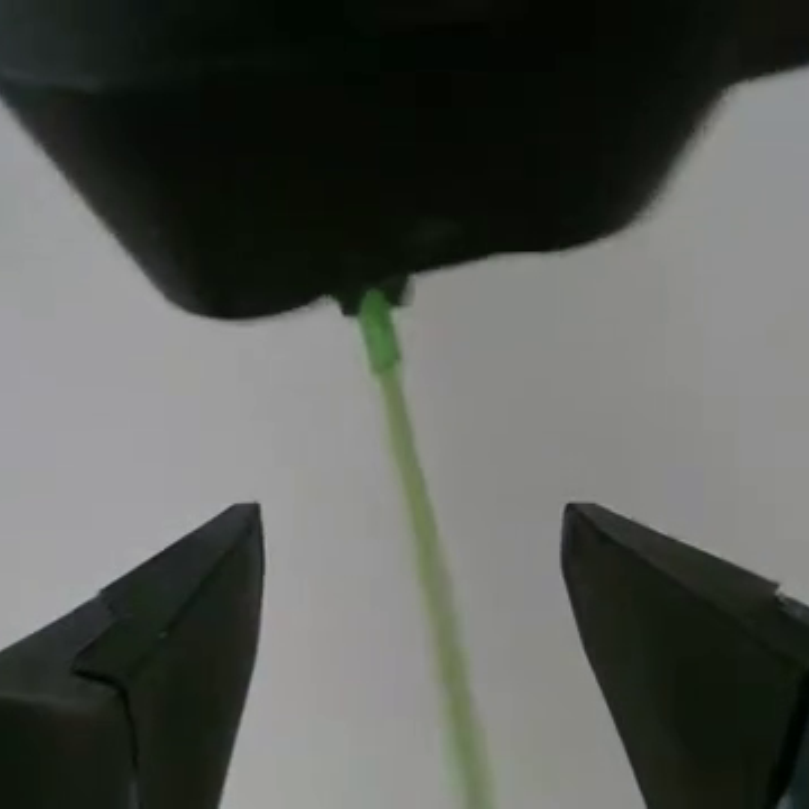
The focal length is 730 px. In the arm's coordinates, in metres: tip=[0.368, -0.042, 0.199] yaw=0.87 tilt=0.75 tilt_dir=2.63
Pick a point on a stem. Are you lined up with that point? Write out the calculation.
Stem: pixel (428, 589)
Spot straight below the gripper: (463, 641)
Offset right in the picture ≈ -0.014 m
Offset up in the picture ≈ 0.021 m
Picture right, in the arm's axes = (cos(yaw), sin(yaw)) = (cos(0.87), sin(0.87)) = (0.645, 0.764)
Picture up, in the arm's axes = (-sin(yaw), cos(yaw)) = (-0.764, 0.645)
Move = offset right * picture right + offset up * picture up = -0.014 * (0.645, 0.764) + 0.021 * (-0.764, 0.645) = (-0.025, 0.003) m
Target = tip + move = (0.368, -0.042) + (-0.025, 0.003) = (0.343, -0.039) m
Distance to move = sqrt((-0.025)^2 + 0.003^2) = 0.025 m
Lined up (within 0.02 m)? 0.025 >= 0.02, so no
